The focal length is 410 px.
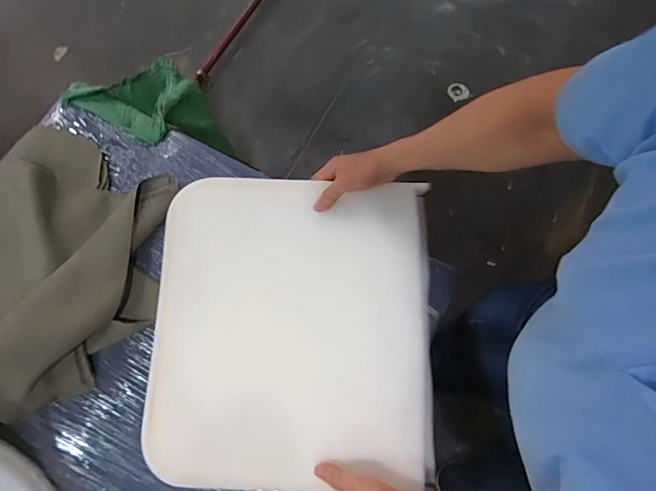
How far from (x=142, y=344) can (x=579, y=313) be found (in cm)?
64.6

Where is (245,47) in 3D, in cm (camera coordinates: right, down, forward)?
(-34.8, -83.8, 166.3)

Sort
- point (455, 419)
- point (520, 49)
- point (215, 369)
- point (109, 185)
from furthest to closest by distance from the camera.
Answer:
point (520, 49), point (455, 419), point (109, 185), point (215, 369)

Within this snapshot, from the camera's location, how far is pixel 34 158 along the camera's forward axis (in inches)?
29.50

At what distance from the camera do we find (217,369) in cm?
62.1

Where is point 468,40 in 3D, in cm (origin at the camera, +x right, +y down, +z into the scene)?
(55.2, -81.1, 162.3)

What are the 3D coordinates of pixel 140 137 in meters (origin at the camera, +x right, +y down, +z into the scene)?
(-0.387, -0.222, 0.801)

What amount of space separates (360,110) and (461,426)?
3.705 ft

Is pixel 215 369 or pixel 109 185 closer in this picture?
pixel 215 369

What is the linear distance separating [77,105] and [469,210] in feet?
4.06

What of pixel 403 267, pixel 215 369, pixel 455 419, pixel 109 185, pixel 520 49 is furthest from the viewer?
pixel 520 49

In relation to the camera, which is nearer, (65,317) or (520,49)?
(65,317)

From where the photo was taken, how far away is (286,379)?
2.126 ft

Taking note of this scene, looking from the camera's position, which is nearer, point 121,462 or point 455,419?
point 121,462

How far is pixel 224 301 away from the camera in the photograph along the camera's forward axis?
647mm

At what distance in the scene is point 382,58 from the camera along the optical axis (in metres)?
1.60

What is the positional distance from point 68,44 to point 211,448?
200.7 cm

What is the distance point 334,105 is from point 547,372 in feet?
4.37

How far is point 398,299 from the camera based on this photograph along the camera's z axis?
68.9cm

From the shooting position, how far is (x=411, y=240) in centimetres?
66.9

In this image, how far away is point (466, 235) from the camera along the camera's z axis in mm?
1525

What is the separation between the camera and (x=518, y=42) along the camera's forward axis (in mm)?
1628

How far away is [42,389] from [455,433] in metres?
1.12
